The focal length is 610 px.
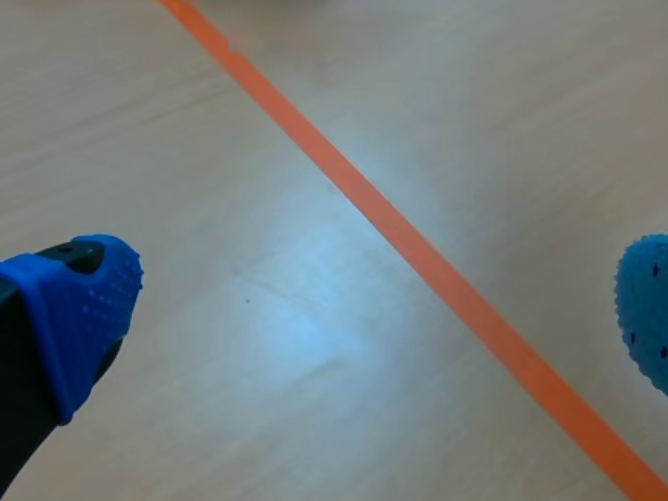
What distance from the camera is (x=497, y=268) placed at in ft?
1.173

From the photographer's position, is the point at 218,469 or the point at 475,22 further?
the point at 475,22

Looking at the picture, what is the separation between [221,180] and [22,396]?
0.311m

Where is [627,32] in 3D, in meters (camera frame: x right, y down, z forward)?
(0.246, -0.183, 0.498)

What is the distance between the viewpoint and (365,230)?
36.9 centimetres

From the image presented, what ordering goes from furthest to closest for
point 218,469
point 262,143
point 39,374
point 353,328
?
point 262,143 → point 353,328 → point 218,469 → point 39,374

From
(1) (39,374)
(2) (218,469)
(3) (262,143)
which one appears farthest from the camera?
(3) (262,143)

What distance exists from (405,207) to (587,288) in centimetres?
11.8

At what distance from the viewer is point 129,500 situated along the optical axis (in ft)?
0.914

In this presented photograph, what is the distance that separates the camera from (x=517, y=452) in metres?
0.296

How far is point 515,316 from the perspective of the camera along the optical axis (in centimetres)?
33.9

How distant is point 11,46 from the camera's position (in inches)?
17.92

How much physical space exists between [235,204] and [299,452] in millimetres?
159

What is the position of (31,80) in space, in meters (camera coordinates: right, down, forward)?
(-0.222, -0.125, 0.435)

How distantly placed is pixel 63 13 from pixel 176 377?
0.339 m

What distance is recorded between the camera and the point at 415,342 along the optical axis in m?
0.328

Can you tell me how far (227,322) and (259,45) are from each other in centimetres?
24.1

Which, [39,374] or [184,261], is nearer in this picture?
[39,374]

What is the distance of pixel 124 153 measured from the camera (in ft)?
1.305

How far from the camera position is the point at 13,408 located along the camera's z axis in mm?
84

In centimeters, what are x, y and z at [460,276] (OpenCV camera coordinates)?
(7.4, 1.5, 35.3)

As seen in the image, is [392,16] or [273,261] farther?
[392,16]

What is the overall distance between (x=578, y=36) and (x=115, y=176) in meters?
0.382
